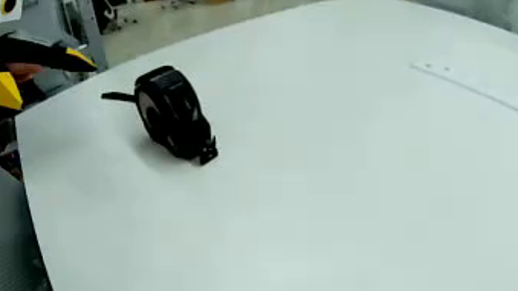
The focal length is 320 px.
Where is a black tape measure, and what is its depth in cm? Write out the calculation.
Location: (167, 101)
Opposite edges: (136, 80), (215, 148)
Apparent size = sqrt((215 - 136)^2 + (148 - 80)^2) = 104 px
Real size ≈ 11.5 cm
Depth = focal length * real size / apparent size = 320 * 11.5 / 104 = 35.4 cm
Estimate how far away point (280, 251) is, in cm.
22.5
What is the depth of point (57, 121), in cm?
48.0
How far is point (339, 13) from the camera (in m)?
0.776
